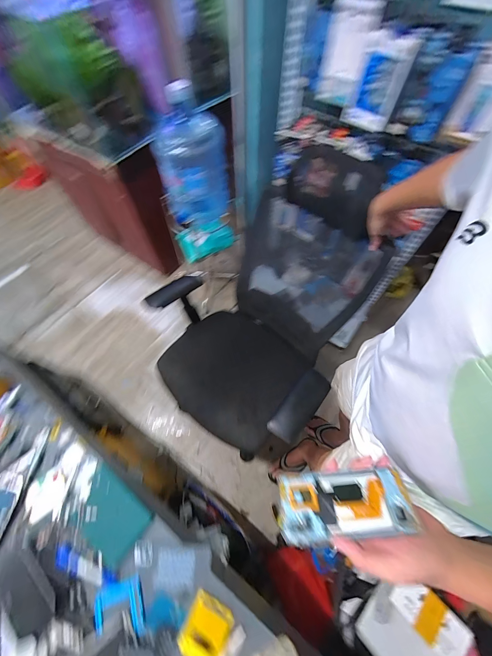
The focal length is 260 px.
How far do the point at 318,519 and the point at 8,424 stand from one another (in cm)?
74.6

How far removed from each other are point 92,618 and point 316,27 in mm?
1579

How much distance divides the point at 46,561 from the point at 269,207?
1.57 metres

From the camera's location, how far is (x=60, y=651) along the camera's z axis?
1.482ft

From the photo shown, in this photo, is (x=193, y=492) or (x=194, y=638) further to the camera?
(x=193, y=492)

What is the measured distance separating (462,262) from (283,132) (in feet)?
3.49

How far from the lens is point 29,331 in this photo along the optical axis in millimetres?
1641

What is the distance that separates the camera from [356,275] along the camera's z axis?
138.1cm

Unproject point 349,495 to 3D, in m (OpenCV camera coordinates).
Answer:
(0.133, 0.216, 0.338)

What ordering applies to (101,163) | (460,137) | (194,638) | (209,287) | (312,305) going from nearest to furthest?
(194,638) → (460,137) → (101,163) → (312,305) → (209,287)

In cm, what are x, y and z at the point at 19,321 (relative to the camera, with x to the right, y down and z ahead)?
(-139.8, -4.0, 161.5)

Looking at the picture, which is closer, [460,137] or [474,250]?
[474,250]

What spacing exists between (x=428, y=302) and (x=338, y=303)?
3.938 ft

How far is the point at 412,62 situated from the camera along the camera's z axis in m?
0.69

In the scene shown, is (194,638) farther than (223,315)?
No

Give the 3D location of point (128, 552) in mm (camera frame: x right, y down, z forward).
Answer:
(-233, 448, 522)

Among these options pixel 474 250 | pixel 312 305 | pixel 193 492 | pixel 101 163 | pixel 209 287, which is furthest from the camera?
pixel 209 287

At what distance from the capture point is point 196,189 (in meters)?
1.06

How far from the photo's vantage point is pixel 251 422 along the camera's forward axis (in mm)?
902

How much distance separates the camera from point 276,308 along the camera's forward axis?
1300mm

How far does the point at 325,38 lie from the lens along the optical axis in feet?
2.69

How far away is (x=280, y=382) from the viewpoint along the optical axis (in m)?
1.02

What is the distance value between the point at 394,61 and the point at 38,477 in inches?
53.77
